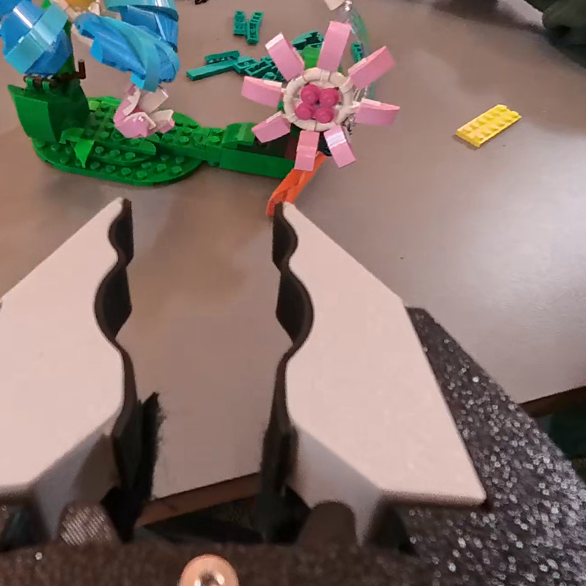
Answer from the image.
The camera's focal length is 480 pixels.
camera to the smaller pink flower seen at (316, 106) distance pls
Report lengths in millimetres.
200 millimetres
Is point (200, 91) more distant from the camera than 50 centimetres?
no
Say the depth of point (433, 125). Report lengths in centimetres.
30.7 centimetres
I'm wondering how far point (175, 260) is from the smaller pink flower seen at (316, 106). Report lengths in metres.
0.089 metres
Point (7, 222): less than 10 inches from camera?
yes
